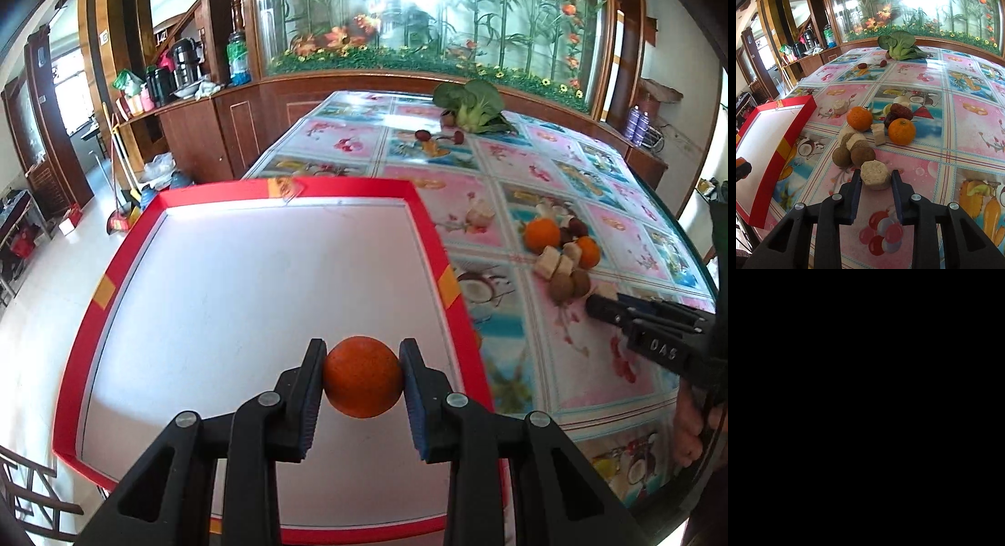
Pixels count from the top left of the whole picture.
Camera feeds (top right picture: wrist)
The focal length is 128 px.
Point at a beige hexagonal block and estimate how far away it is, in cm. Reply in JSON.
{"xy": [875, 177], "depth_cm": 10.6}
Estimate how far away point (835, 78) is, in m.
0.321
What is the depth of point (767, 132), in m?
0.208
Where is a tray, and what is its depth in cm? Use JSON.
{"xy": [795, 103], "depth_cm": 23.1}
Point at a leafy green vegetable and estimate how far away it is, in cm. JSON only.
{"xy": [898, 47], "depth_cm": 30.6}
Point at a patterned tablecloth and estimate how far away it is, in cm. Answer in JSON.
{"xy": [981, 134], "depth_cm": 13.7}
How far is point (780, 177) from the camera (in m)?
0.144
